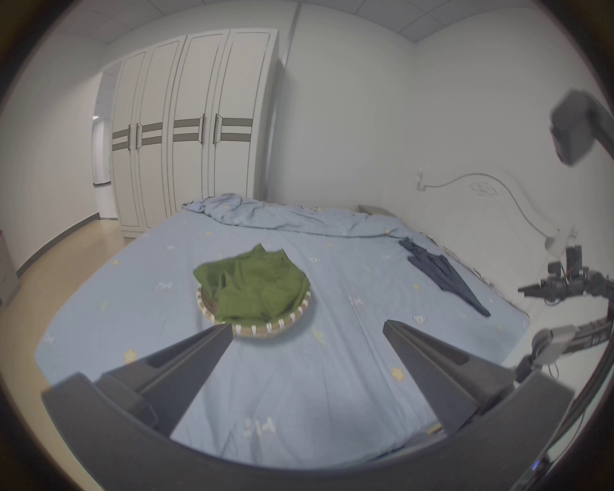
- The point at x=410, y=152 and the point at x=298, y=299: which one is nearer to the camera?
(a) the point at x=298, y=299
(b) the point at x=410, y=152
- (a) the point at x=298, y=299
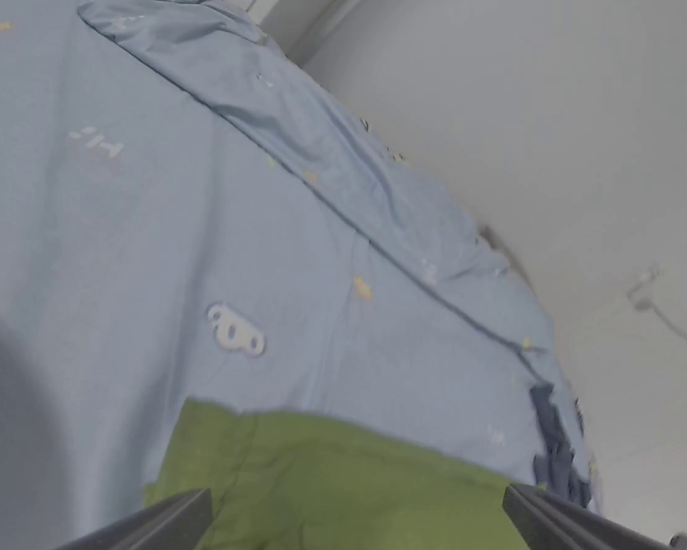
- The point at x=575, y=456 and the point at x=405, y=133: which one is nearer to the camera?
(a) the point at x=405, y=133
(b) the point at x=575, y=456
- (b) the point at x=575, y=456
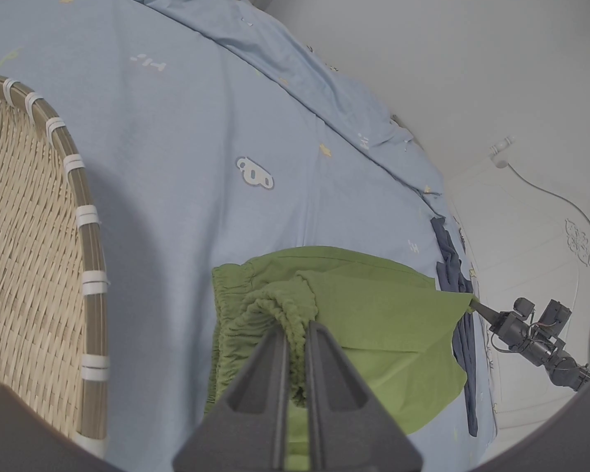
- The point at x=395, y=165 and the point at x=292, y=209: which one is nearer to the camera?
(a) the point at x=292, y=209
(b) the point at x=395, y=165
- (a) the point at x=292, y=209
